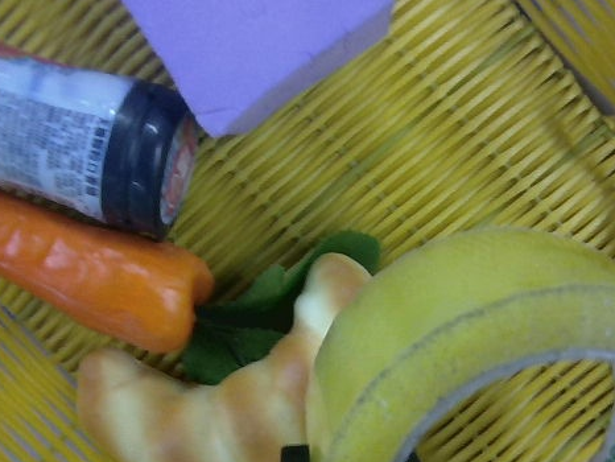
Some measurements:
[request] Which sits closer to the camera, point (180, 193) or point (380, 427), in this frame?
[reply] Point (380, 427) is closer to the camera.
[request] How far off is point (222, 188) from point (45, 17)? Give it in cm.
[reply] 8.8 centimetres
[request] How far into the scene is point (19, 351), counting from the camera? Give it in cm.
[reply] I'd estimate 22.4 centimetres.
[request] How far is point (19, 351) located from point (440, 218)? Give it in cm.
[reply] Approximately 16.3 centimetres.
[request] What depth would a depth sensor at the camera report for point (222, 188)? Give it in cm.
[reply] I'd say 22.7 centimetres.
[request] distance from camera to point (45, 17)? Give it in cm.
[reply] Somewhere near 22.4 centimetres.
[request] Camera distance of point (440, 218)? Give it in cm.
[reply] Maybe 22.3 centimetres.
